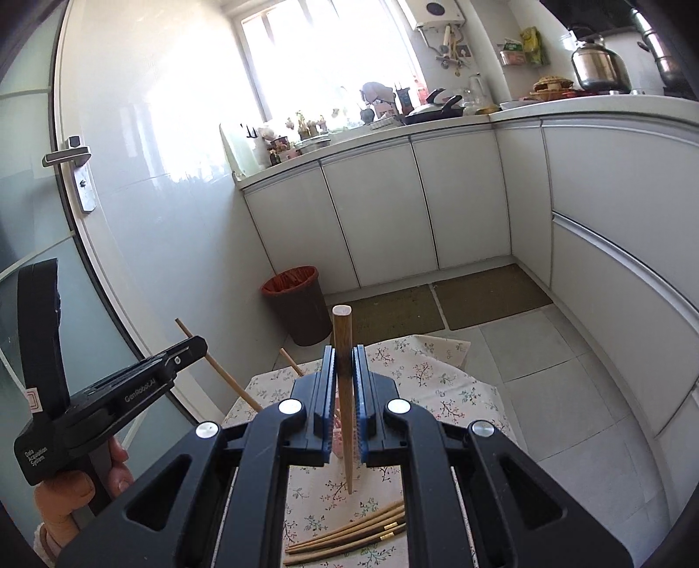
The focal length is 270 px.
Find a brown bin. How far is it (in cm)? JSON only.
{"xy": [297, 302], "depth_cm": 109.3}
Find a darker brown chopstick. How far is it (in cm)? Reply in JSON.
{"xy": [342, 345], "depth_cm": 12.3}
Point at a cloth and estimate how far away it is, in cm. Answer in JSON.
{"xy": [437, 380], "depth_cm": 50.9}
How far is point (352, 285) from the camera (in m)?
1.364
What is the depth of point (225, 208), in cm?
102.1
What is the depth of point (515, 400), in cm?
62.9
